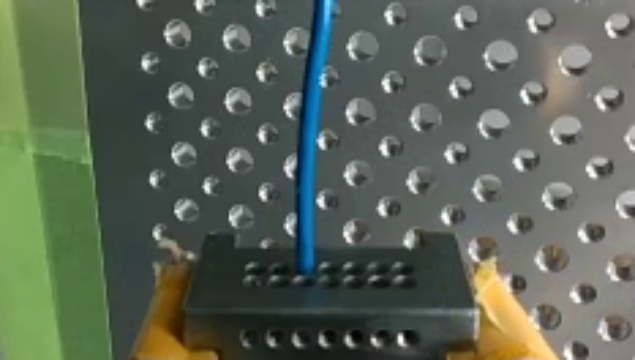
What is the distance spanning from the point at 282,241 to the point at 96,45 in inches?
3.48

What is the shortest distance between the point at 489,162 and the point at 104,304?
0.152m

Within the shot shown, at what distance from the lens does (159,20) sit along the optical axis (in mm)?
258

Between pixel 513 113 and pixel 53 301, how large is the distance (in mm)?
185

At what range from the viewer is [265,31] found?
0.249 metres

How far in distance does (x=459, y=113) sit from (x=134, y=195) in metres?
0.116

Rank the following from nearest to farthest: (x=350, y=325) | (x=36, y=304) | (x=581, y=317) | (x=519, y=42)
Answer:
1. (x=350, y=325)
2. (x=519, y=42)
3. (x=581, y=317)
4. (x=36, y=304)

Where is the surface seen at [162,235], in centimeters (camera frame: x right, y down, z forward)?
(-5.4, 1.9, 28.5)

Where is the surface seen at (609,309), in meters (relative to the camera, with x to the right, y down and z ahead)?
(0.087, 0.039, 0.247)

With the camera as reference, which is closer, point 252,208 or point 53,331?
point 252,208

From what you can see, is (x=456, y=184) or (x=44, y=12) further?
(x=44, y=12)

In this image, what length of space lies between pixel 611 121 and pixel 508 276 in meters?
0.057

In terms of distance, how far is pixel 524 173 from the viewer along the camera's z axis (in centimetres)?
24.0

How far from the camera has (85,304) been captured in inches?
12.04

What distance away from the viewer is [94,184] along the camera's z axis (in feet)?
0.939

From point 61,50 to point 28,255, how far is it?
0.267 ft

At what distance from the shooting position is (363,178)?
257mm

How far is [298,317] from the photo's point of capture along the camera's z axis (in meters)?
0.114

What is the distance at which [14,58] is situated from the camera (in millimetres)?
278

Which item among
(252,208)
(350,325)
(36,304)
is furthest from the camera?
(36,304)

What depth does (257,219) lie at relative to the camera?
27.2 centimetres

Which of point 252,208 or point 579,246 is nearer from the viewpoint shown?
point 579,246

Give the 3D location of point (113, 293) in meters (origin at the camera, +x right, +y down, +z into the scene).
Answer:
(-0.075, 0.041, 0.300)
